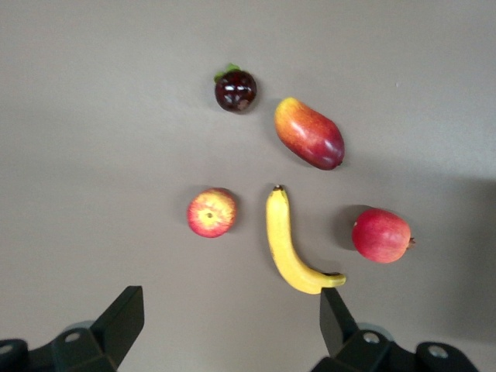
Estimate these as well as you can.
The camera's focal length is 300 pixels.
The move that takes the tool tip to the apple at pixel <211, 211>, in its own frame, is 5 centimeters left, 1 centimeter up and 27 centimeters forward.
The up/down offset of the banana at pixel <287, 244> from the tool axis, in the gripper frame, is 5 centimeters down.
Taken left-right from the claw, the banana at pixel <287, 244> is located 7 centimeters right.
